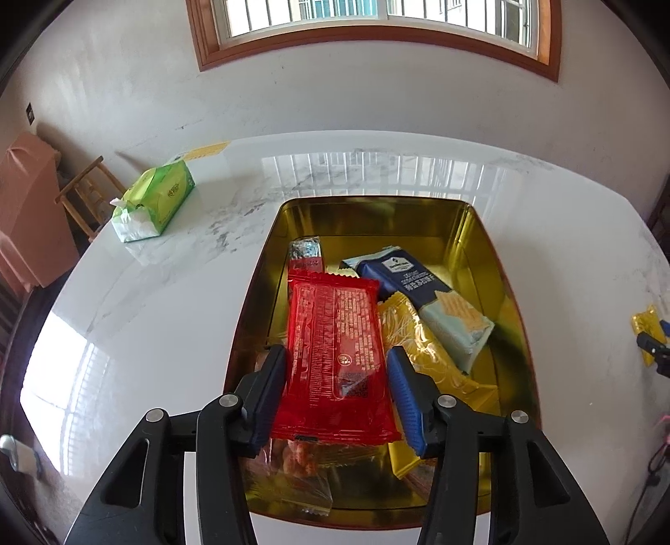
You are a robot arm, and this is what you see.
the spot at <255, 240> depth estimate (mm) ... 270
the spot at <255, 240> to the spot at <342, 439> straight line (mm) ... 228
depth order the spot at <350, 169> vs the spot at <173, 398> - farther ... spot at <350, 169>
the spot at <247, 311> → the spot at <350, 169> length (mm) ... 278
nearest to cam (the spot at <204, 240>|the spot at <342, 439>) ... spot at <342, 439>
